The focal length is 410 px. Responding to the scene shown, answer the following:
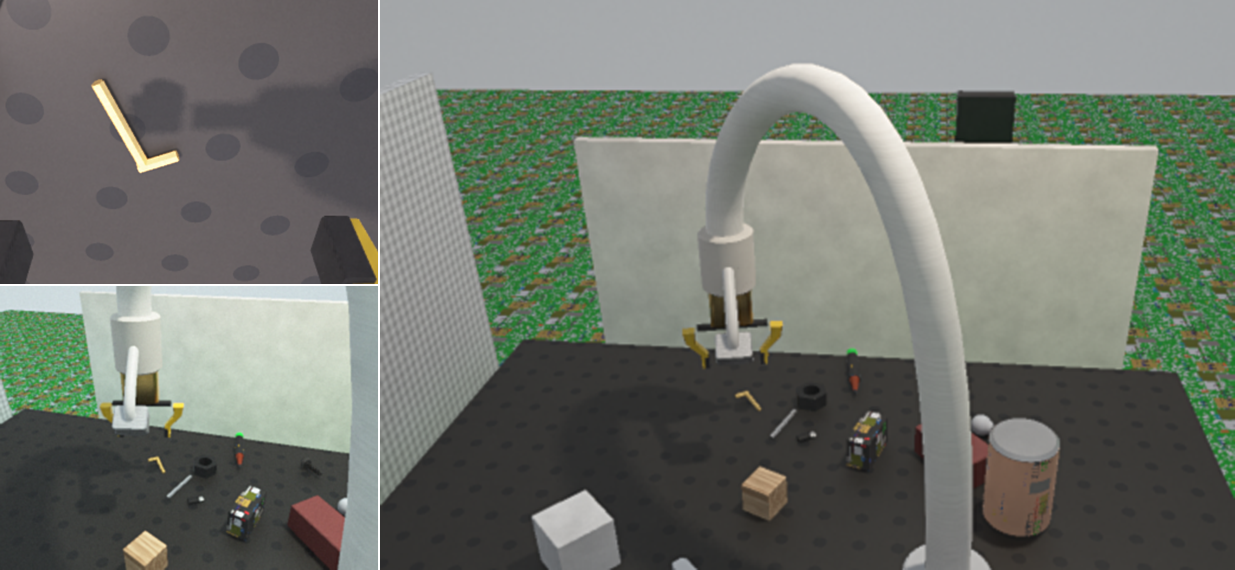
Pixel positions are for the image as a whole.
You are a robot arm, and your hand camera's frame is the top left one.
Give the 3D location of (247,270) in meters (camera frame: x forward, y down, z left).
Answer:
(0.239, 0.074, -0.034)

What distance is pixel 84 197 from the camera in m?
0.199

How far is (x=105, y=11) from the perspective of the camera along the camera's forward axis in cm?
14.4

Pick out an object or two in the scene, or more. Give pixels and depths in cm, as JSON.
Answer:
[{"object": "hex key", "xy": [127, 132], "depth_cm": 17.1}]

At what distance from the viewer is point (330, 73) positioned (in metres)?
0.163

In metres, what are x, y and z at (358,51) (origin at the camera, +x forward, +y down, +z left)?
(0.158, -0.034, -0.063)

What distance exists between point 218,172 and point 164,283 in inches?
3.60

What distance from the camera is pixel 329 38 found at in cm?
15.5

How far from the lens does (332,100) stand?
17.1cm

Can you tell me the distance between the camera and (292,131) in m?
0.180

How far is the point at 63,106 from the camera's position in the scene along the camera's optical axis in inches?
6.57

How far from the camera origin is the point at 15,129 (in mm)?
173
